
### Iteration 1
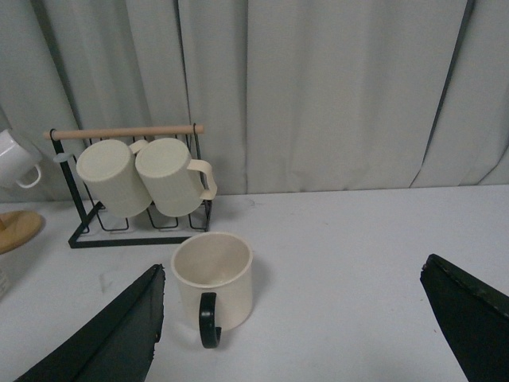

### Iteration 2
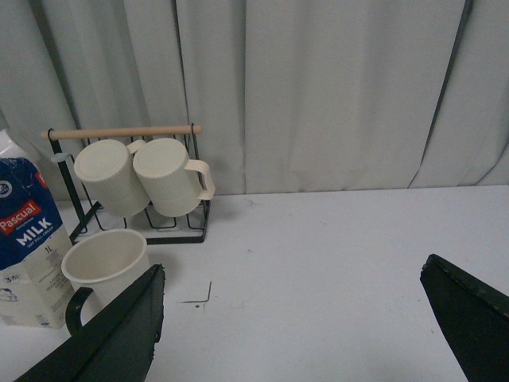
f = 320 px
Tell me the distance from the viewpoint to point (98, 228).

546 millimeters

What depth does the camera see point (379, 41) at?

466 millimeters

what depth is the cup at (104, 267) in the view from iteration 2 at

413 millimeters

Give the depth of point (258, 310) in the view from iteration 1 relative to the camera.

403 millimeters

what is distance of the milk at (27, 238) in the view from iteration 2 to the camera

333 millimeters

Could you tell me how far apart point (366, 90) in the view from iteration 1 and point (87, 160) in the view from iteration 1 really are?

432 millimeters

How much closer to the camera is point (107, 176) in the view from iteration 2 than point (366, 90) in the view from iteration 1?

95 millimeters

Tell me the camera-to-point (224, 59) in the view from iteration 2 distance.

470 millimeters

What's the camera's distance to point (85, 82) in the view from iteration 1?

489 millimeters

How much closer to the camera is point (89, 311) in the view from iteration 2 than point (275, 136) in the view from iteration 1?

198 millimeters

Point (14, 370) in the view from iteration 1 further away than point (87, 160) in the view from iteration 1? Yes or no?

No

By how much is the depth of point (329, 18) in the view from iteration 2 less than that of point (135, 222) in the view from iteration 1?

108 millimeters

